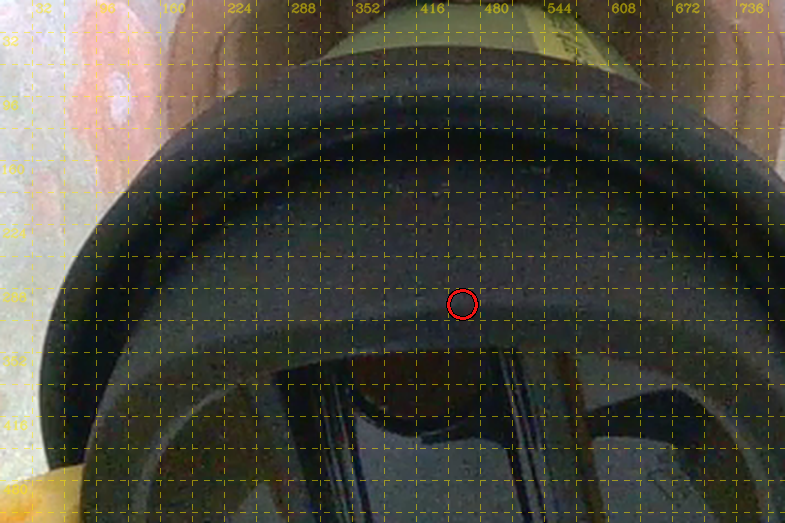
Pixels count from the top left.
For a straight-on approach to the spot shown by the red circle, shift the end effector 0.0 centimetres left and 3.4 centimetres up.
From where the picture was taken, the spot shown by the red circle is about 6.8 centimetres away.
